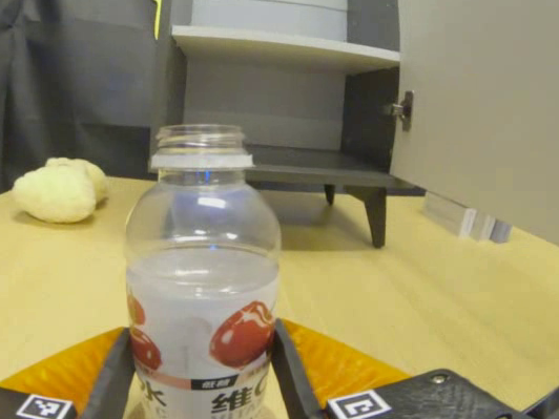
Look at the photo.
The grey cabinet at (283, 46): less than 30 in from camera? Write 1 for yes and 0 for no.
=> 1
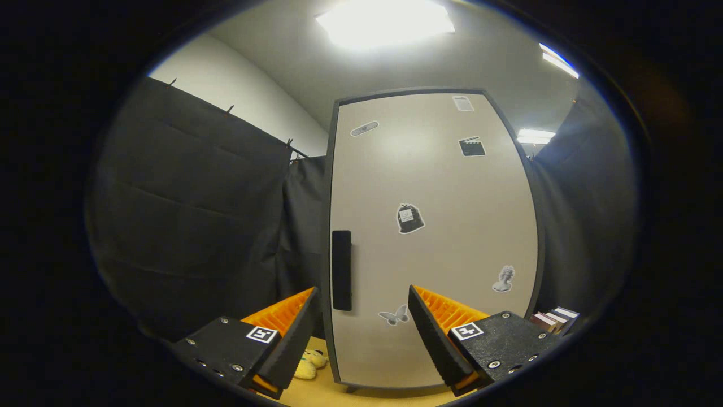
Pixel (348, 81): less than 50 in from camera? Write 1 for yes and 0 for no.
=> 0
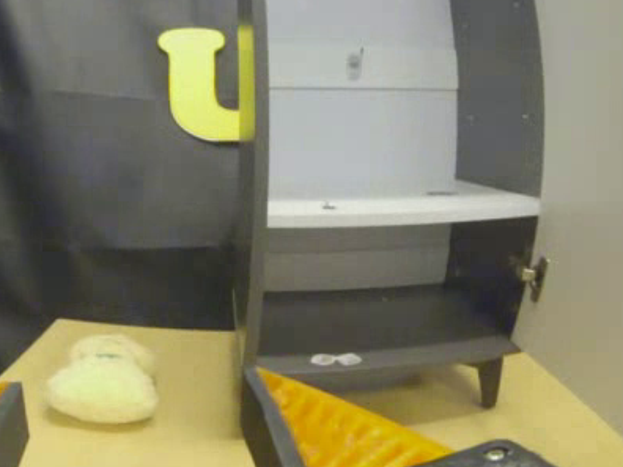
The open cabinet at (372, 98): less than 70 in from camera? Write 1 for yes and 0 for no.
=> 1
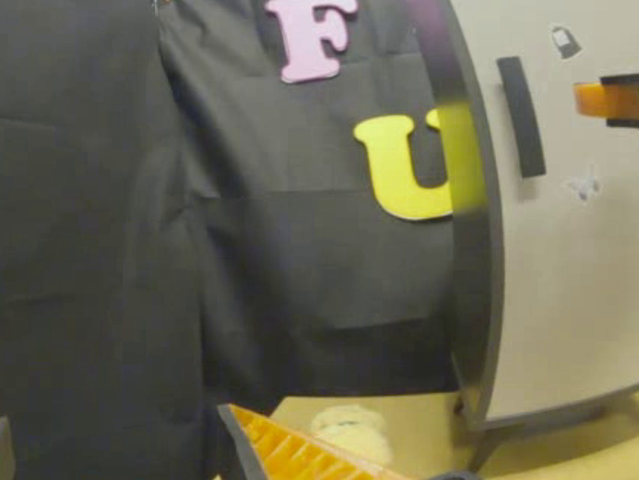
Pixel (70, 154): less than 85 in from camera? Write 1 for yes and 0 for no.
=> 1
